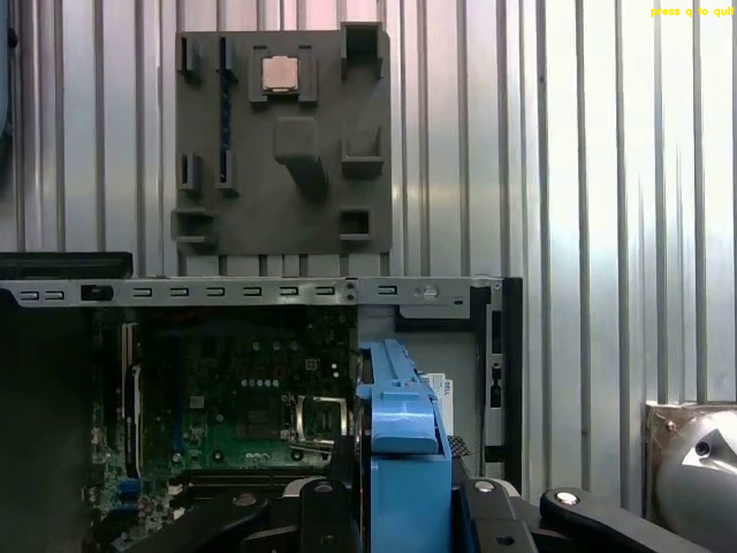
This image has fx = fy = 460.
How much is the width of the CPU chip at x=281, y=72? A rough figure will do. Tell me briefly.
Somewhere near 3 cm.
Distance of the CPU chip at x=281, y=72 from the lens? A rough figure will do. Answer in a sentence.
The camera is 43 cm from the CPU chip at x=281, y=72.
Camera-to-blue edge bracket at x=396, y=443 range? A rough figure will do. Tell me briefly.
12 cm.
